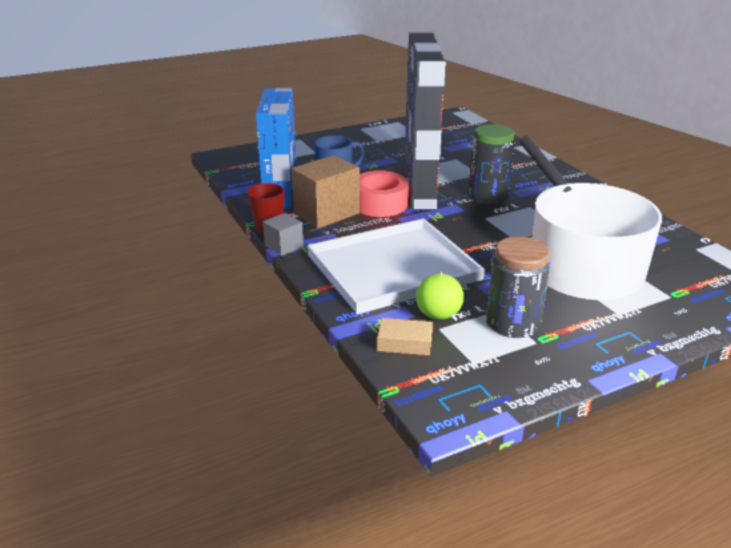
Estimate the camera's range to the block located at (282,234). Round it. 1.3 m
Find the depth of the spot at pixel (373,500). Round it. 1.9 m
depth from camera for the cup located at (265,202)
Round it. 1.3 m
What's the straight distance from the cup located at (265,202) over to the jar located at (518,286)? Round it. 0.5 m
